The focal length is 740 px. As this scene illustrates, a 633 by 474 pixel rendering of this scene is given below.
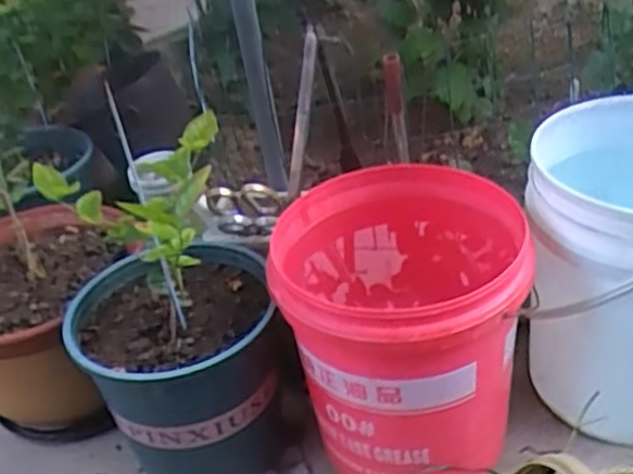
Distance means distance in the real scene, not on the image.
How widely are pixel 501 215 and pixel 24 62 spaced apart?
975 millimetres

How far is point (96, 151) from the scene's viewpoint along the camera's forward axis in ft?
4.208

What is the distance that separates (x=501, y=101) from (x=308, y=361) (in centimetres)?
83.0

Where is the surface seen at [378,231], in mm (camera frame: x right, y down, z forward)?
(91, -8, 1081)

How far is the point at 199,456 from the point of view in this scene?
3.450ft

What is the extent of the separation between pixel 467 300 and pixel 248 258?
1.124 feet

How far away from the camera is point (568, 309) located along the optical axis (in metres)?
0.841

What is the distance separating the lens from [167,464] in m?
1.052

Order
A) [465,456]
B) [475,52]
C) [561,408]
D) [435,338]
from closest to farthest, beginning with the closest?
[435,338] < [465,456] < [561,408] < [475,52]

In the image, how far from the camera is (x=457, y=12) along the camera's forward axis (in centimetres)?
140.2

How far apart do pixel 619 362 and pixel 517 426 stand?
0.710 ft

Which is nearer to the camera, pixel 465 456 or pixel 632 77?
pixel 465 456

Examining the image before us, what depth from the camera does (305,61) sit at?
0.923 metres

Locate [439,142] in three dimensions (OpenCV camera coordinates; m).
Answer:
(0.230, -0.177, 1.379)

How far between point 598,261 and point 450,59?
0.753 metres

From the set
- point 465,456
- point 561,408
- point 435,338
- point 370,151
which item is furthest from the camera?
point 370,151

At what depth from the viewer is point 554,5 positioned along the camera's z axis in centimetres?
192.4

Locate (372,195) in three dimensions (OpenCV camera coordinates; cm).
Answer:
(7.2, -5.2, 93.7)

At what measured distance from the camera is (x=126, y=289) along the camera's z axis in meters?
0.969

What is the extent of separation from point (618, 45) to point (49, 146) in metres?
0.981

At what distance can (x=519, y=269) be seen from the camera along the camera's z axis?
0.754 metres

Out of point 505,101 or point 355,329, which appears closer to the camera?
point 355,329
